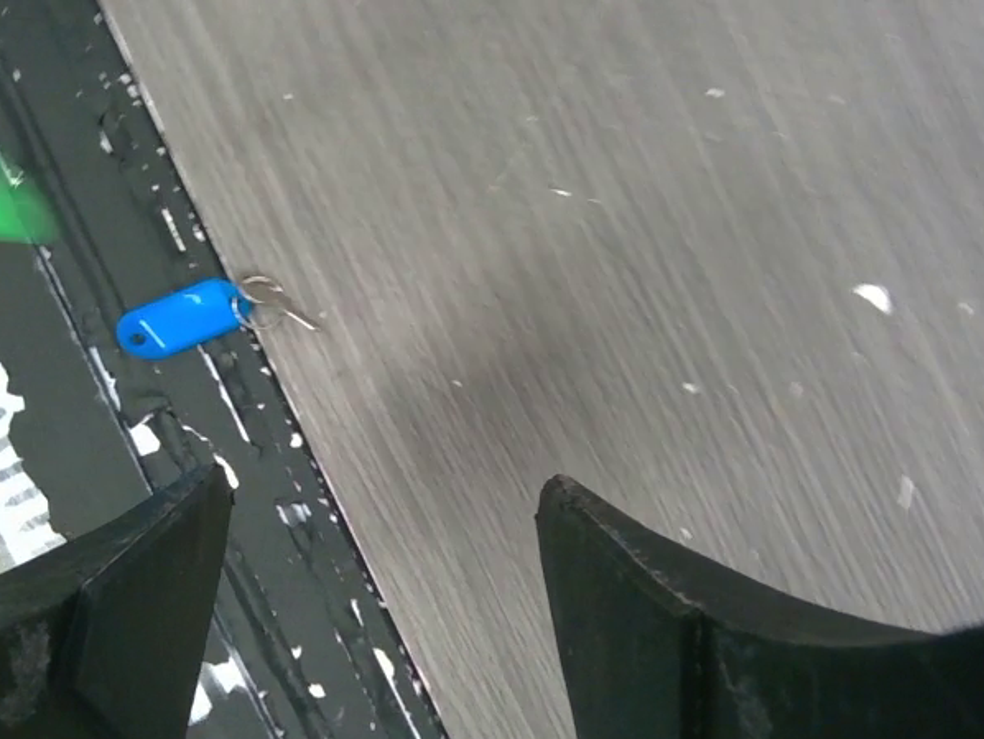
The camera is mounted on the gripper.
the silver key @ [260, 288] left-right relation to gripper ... Left.
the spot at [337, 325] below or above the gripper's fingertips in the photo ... Above.
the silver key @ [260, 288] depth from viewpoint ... 10 in.
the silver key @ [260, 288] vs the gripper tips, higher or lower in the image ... Higher.
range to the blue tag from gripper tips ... 5 in.
